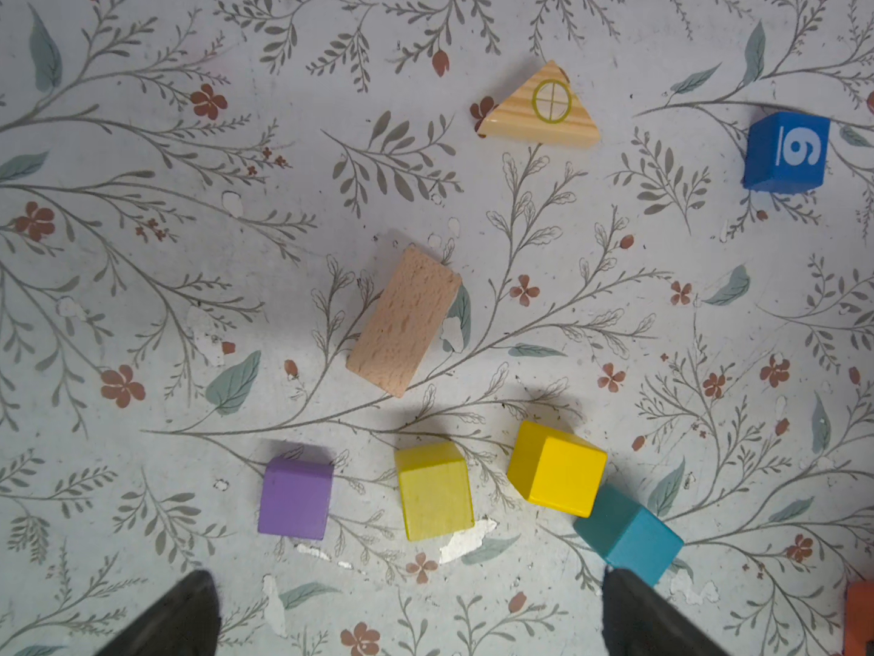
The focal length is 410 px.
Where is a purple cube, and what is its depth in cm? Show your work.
Pixel: (297, 483)
Edge pixels: (262, 494), (329, 503)
Size in the image = √((329 − 262)² + (503 − 494)²) = 68 px
Physical size ≈ 3.0 cm
Distance from the camera = focal length × physical size ÷ size in the image = 410 × 3.0 ÷ 68 = 18.1 cm
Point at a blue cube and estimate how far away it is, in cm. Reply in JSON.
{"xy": [786, 138], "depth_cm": 19.7}
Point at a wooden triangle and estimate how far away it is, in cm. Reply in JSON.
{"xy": [543, 114], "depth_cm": 18.5}
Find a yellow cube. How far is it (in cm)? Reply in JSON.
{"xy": [555, 463], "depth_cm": 18.1}
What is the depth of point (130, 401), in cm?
19.0
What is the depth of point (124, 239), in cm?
18.5
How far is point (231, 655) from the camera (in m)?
0.203
